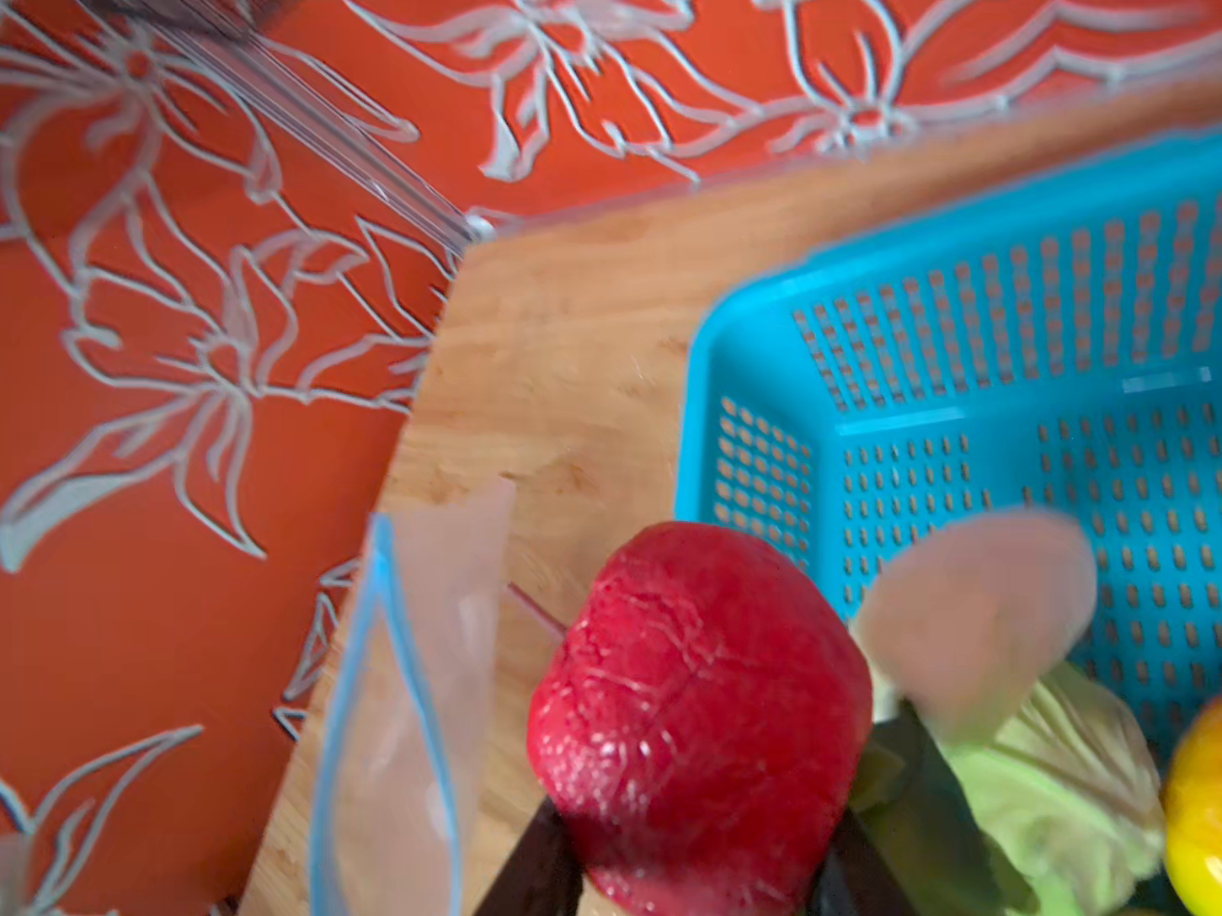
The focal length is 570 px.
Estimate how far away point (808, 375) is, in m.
0.311
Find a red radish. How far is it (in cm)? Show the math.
Location: (699, 721)
Opposite edges: (552, 666), (848, 794)
Apparent size = sqrt((848 - 552)**2 + (794 - 666)**2) = 322 px
Actual size ~ 4.3 cm
Distance = focal length * actual size / apparent size = 570 * 4.3 / 322 = 7.6 cm
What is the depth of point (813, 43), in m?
0.371
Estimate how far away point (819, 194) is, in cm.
41.2
